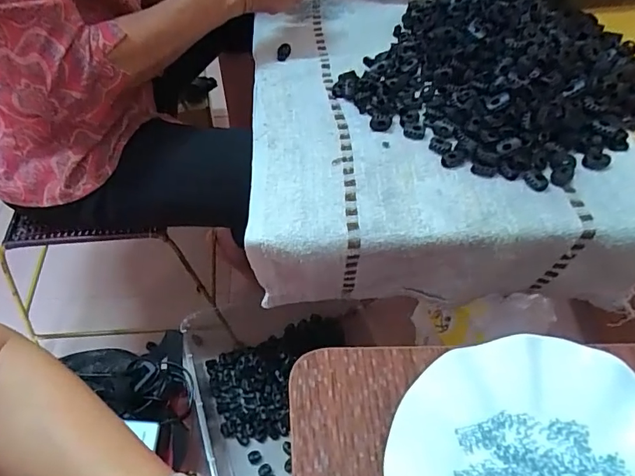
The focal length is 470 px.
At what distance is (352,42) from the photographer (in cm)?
61.4

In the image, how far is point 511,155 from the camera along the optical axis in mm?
474

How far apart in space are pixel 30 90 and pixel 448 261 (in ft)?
1.470

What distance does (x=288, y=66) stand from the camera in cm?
57.1

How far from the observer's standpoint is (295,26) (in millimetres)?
642

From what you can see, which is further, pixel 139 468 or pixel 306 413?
pixel 306 413

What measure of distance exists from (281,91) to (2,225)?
1.740m

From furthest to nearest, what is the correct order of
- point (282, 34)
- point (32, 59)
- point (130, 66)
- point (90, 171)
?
point (282, 34) → point (90, 171) → point (130, 66) → point (32, 59)

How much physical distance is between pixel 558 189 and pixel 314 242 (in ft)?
0.756

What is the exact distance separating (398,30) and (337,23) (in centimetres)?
8.6

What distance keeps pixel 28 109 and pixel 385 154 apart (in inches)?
15.90

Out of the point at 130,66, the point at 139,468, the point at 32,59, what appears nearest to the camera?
the point at 139,468

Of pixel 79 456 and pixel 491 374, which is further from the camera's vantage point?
pixel 491 374

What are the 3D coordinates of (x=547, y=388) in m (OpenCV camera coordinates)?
(0.135, 0.090, 0.311)

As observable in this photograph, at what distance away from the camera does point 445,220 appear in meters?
0.443

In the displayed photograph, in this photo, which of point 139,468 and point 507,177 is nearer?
point 139,468

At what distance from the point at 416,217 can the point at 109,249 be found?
0.998m

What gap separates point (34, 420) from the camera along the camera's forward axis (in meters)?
0.256

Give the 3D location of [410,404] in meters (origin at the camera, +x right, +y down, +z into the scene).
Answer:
(0.052, 0.098, 0.293)

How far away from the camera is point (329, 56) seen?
59.2cm

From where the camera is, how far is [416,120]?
51.8 cm

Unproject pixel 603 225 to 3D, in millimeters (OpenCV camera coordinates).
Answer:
(239, -12, 443)

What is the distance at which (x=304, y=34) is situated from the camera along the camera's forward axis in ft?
2.073
